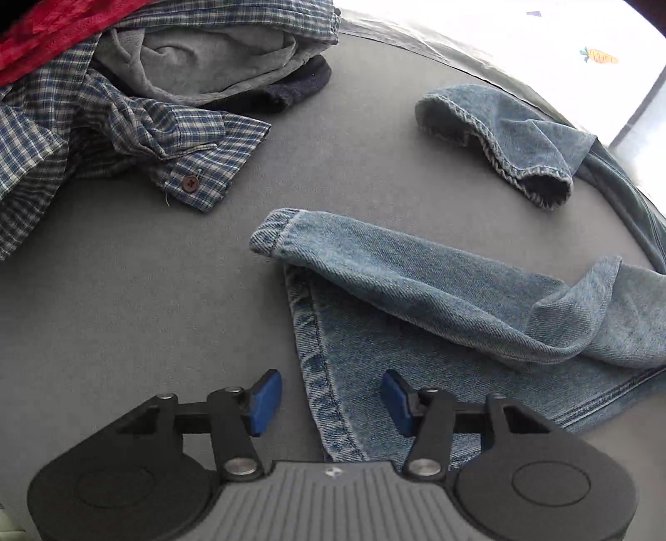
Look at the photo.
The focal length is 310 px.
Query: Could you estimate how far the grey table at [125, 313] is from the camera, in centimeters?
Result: 16.7
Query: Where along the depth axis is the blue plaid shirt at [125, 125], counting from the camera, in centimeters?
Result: 15.1
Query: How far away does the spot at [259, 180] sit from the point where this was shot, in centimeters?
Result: 21.5
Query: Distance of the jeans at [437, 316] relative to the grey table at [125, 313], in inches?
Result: 7.3
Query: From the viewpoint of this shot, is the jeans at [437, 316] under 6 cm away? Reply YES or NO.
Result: NO
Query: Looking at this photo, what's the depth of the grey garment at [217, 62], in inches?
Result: 8.0
